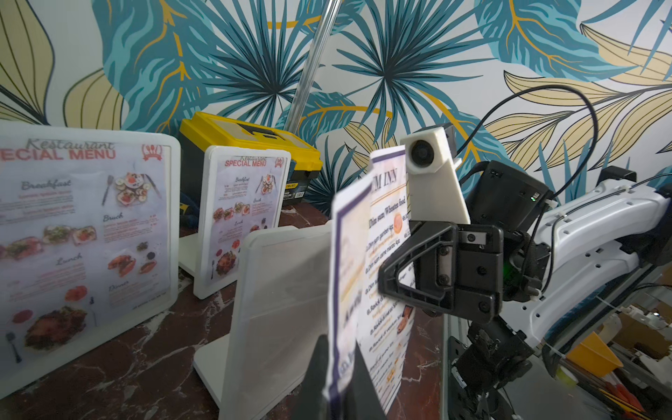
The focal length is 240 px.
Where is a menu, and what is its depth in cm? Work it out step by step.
Location: (85, 221)
Endpoints: (86, 130), (86, 336)
Size in pixels = 336 - 130 = 206 px
True size: about 20.2 cm
Depth = focal length * true size / size in pixels = 240 * 20.2 / 206 = 23.5 cm
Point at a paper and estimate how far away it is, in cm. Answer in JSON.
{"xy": [351, 268], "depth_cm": 7.9}
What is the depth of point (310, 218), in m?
0.760
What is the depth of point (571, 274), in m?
0.372
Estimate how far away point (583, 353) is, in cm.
68.8
